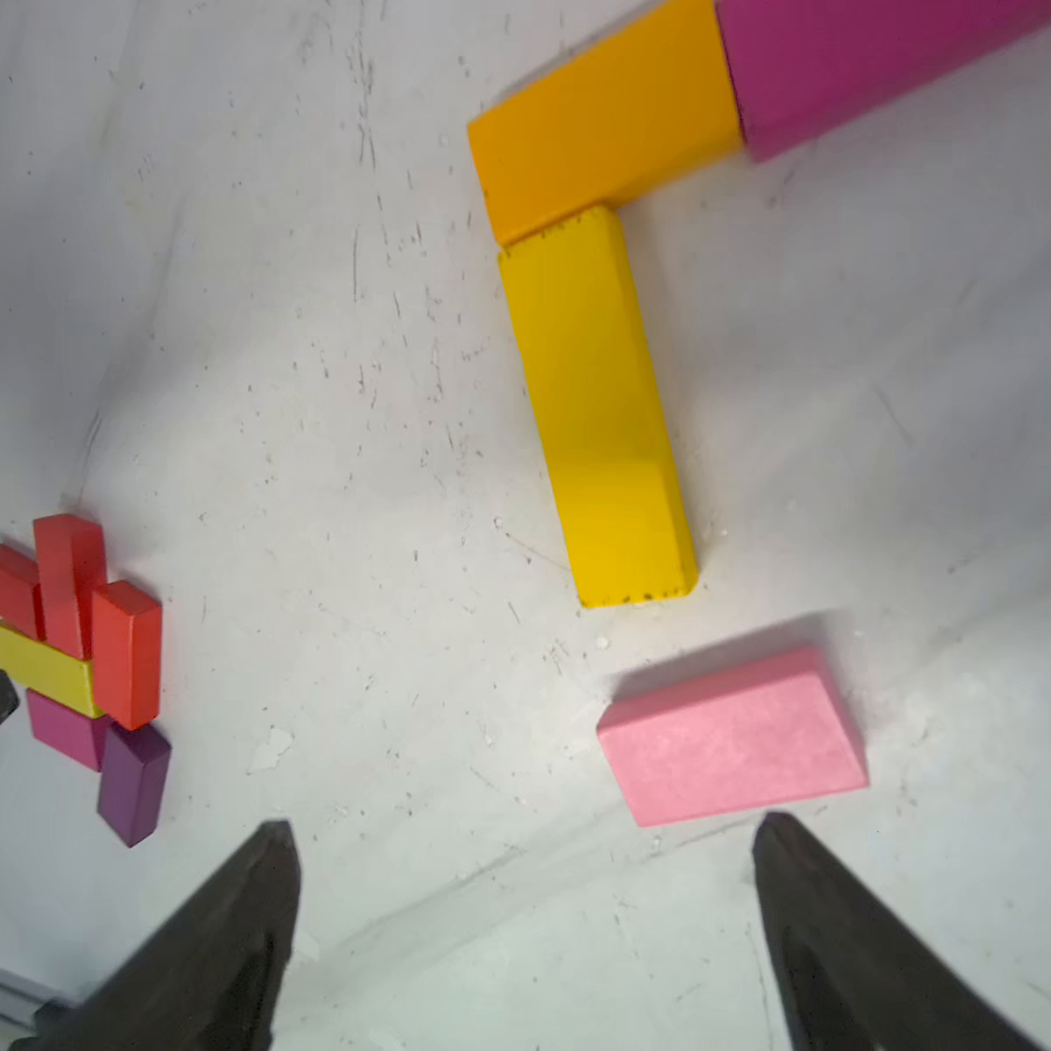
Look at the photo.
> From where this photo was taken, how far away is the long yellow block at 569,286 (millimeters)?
144 mm
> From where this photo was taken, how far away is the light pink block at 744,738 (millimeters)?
147 mm
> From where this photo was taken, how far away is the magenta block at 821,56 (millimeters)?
114 mm
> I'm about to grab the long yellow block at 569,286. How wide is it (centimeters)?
3.1 cm
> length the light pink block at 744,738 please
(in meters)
0.061 m
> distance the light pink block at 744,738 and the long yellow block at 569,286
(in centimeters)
11.3 cm
